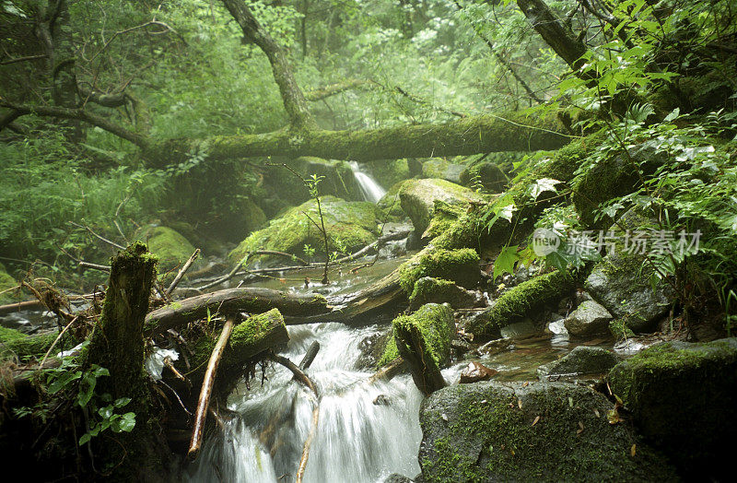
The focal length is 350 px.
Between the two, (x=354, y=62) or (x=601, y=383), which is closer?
(x=601, y=383)

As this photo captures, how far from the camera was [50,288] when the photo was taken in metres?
2.29

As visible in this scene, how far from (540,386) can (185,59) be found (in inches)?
516

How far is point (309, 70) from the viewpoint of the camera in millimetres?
13555

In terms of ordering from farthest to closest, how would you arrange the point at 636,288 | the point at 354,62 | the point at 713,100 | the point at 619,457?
1. the point at 354,62
2. the point at 713,100
3. the point at 636,288
4. the point at 619,457

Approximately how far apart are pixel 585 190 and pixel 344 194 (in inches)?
392

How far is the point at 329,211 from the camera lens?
9.16 m

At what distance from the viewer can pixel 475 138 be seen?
6.95 metres

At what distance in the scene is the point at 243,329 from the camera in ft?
9.91

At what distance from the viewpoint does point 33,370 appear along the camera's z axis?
6.75 ft

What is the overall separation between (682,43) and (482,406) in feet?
11.0

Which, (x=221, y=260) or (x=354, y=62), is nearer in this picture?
(x=221, y=260)

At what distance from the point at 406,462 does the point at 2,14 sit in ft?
42.4

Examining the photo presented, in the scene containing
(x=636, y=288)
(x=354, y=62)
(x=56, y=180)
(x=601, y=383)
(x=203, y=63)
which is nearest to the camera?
(x=601, y=383)

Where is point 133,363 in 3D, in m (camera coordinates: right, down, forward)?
(-1.48, 0.77, 2.20)

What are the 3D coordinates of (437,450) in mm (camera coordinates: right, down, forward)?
(422, 1282, 2146)

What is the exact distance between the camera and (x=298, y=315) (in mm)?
3816

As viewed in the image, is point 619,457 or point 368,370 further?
point 368,370

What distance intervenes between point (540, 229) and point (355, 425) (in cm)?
222

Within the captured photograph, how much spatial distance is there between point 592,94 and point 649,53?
1.06 meters

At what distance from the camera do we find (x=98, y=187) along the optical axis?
27.7ft

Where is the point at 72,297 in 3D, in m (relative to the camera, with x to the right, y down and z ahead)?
(-2.40, 0.45, 2.83)

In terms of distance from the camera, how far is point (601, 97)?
208 centimetres
